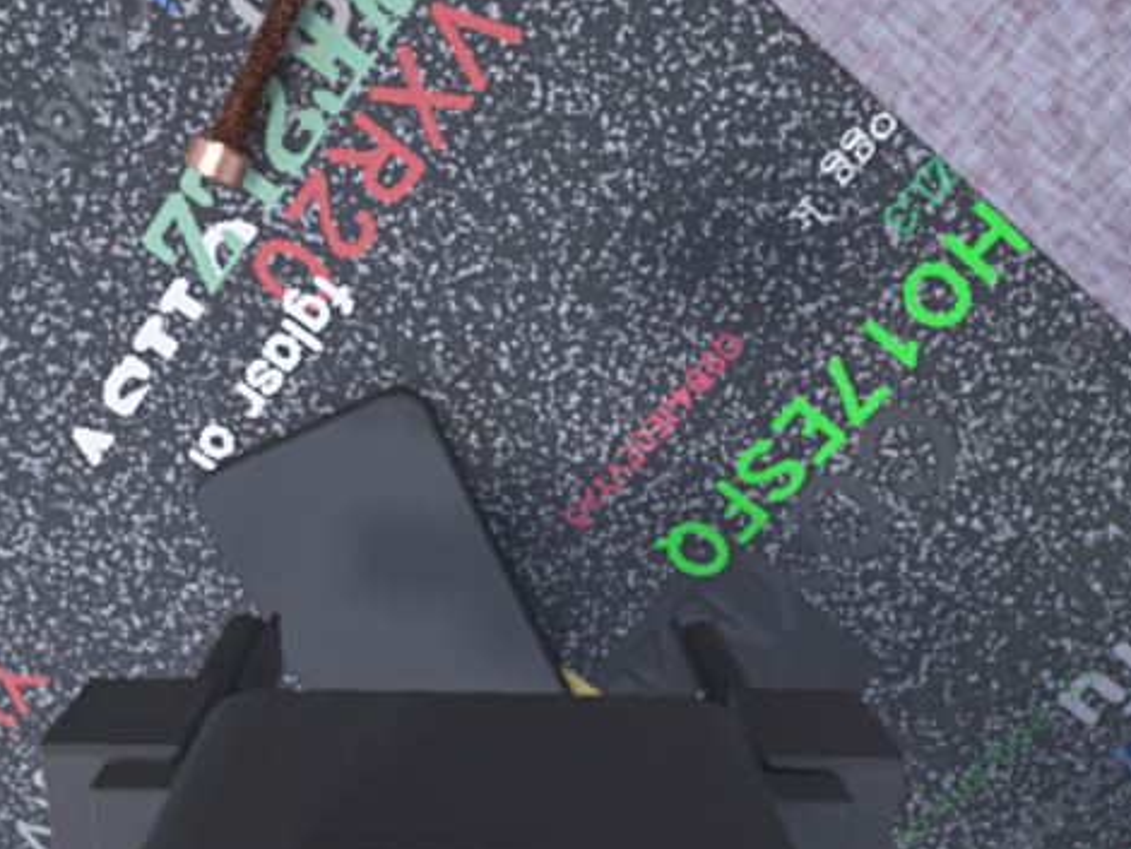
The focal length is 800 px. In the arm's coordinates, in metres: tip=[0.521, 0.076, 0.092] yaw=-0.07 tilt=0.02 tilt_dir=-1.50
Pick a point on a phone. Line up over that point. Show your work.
Phone: at (376, 556)
Going straight down, the gripper lands at: (475, 484)
Offset right in the picture ≈ -0.029 m
Offset up in the picture ≈ -0.021 m
Picture right, in the arm's axes = (cos(yaw), sin(yaw)) = (cos(-0.07), sin(-0.07)) = (0.998, -0.070)
Picture up, in the arm's axes = (-sin(yaw), cos(yaw)) = (0.070, 0.998)
Move = offset right × picture right + offset up × picture up = -0.029 × (0.998, -0.070) + (-0.021) × (0.070, 0.998) = (-0.030, -0.019) m
New position = tip + move = (0.521, 0.076) + (-0.030, -0.019) = (0.491, 0.057) m
Length of the move = √((-0.030)² + (-0.019)²) = 0.036 m
Lined up already (within 0.02 m)? 0.036 ≥ 0.02, so no
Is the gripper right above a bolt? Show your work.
Bolt: at (251, 90)
Going straight down, the gripper lands at: (475, 484)
Offset right in the picture ≈ -0.058 m
Offset up in the picture ≈ 0.109 m
Picture right, in the arm's axes = (cos(yaw), sin(yaw)) = (cos(-0.07), sin(-0.07)) = (0.998, -0.070)
Picture up, in the arm's axes = (-sin(yaw), cos(yaw)) = (0.070, 0.998)
Move = offset right × picture right + offset up × picture up = -0.058 × (0.998, -0.070) + 0.109 × (0.070, 0.998) = (-0.050, 0.113) m
New position = tip + move = (0.521, 0.076) + (-0.050, 0.113) = (0.471, 0.189) m
Length of the move = √((-0.050)² + 0.113²) = 0.124 m
Lined up (within 0.02 m)? 0.124 ≥ 0.02, so no
